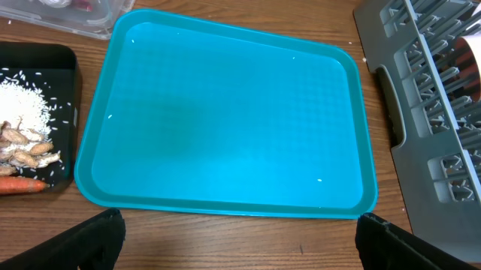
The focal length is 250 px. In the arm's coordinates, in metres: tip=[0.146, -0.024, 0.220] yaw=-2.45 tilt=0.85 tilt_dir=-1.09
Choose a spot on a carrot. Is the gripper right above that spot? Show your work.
Carrot: pixel (13, 184)
Where the gripper would land: (196, 226)
Gap right in the picture ~ -0.194 m
Gap up in the picture ~ 0.037 m
Picture right, in the arm's axes = (cos(yaw), sin(yaw)) = (cos(-2.45), sin(-2.45)) = (-0.770, -0.638)
Picture up, in the arm's axes = (-sin(yaw), cos(yaw)) = (0.638, -0.770)
Move = gap right * picture right + gap up * picture up = -0.194 * (-0.770, -0.638) + 0.037 * (0.638, -0.770) = (0.173, 0.095) m
Target = tip + move = (0.146, -0.024) + (0.173, 0.095) = (0.319, 0.071) m
Length of the move = sqrt(0.173**2 + 0.095**2) = 0.197 m
Lined up (within 0.02 m)? 0.197 >= 0.02, so no
